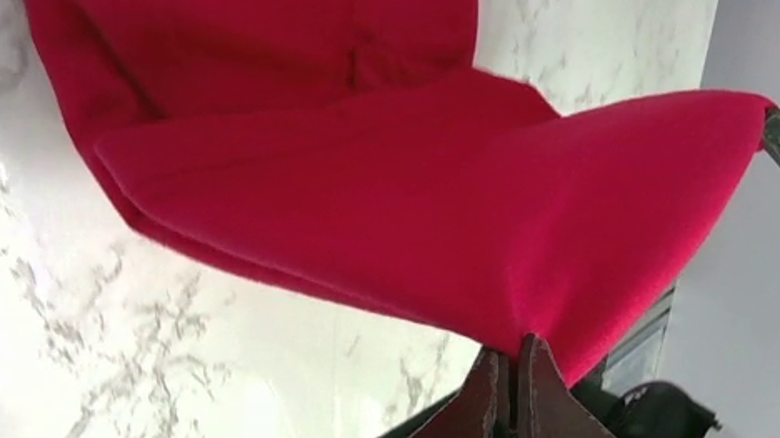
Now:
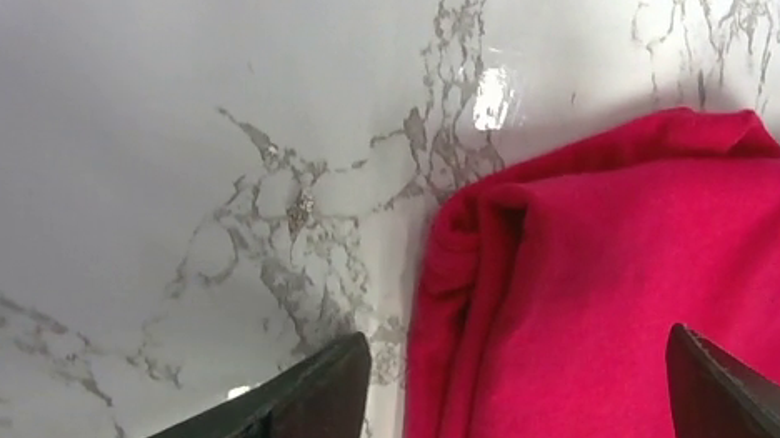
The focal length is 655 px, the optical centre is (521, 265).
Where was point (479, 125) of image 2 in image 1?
out of view
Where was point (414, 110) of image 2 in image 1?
out of view
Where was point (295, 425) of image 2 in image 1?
on the gripper
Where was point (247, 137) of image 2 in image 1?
out of view
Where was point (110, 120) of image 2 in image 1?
out of view
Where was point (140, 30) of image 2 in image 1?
out of view
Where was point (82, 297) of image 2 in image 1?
out of view
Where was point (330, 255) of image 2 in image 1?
out of view
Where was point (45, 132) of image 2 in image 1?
out of view
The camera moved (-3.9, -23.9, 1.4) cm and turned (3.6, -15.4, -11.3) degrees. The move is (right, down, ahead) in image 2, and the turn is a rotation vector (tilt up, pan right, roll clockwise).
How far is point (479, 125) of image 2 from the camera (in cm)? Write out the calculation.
Same point in image 1: out of view, so can't triangulate
Depth ≈ 14.7 cm
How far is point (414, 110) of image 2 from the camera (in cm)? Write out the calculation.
Same point in image 1: out of view, so can't triangulate
Depth ≈ 13.5 cm
